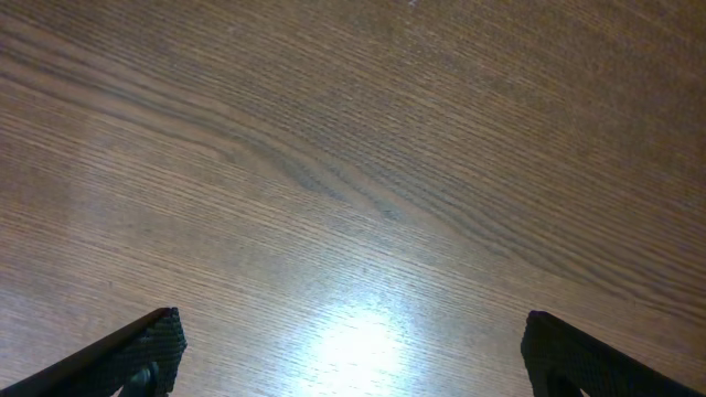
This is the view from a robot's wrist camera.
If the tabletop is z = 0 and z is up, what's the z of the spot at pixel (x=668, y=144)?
It's 0 mm up.
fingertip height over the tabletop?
I'd estimate 114 mm.
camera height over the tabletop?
It's 197 mm up.
